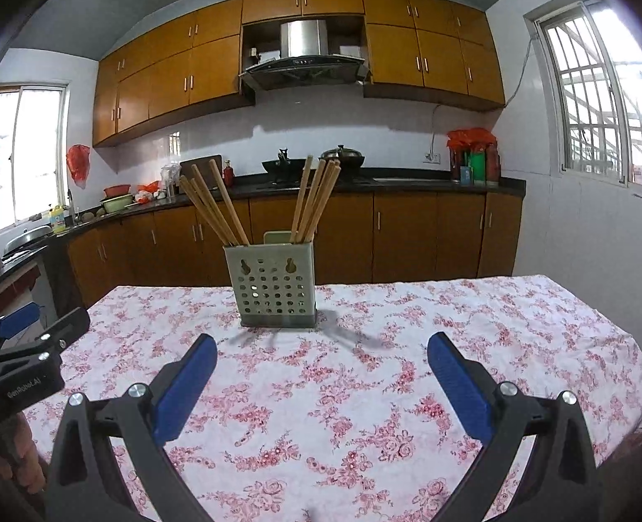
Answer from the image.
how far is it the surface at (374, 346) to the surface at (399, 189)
around 130 cm
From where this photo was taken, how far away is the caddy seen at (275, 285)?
around 38 cm
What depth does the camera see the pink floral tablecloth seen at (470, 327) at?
around 37 cm
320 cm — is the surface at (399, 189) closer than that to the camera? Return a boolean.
true
